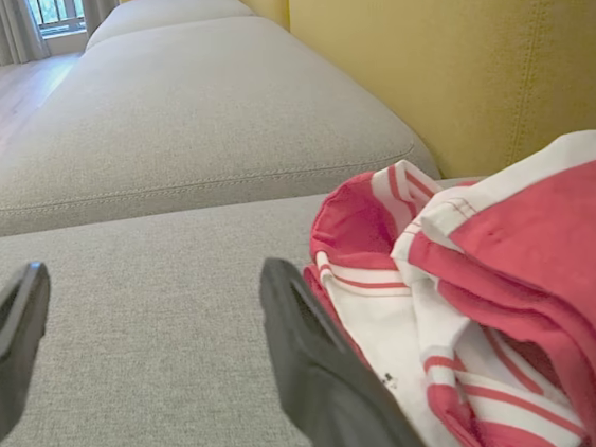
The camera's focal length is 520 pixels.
<question>What's the distance to pixel <441, 340> from the camera position?</question>
<answer>It's about 0.22 metres away.</answer>
<question>Is pixel <420, 195> located more distant from the camera compared to pixel <156, 57>?</question>
<answer>no</answer>
<question>Give the depth of pixel <464, 377> relative to the camera.</question>
<answer>Depth: 0.22 metres.</answer>
<question>How far off is pixel <258, 31> from whoever took this picture?</question>
<answer>I'd say 1.21 metres.</answer>
<question>How far is pixel <245, 265> from where the picture was taken?</question>
<answer>Estimated at 0.33 metres.</answer>
